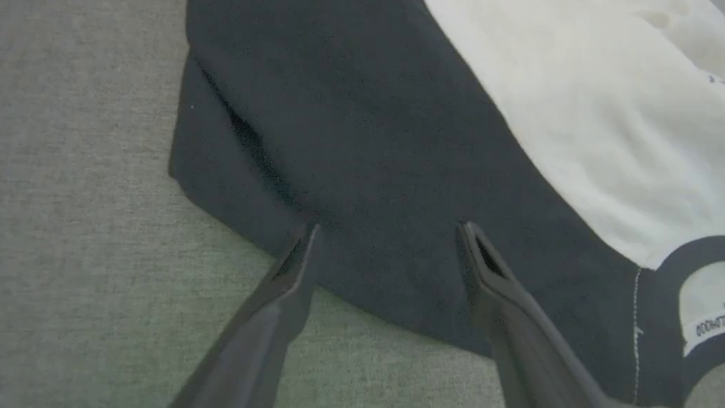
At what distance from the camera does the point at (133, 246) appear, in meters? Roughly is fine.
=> about 0.12 meters
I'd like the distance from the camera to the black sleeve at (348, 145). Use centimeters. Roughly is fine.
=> about 16 centimeters
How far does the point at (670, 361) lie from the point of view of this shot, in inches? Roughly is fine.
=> about 6 inches
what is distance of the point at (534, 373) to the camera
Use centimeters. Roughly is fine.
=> about 7 centimeters
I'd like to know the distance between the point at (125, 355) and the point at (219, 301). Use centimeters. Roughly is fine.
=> about 3 centimeters
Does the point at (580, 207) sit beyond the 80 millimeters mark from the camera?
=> yes
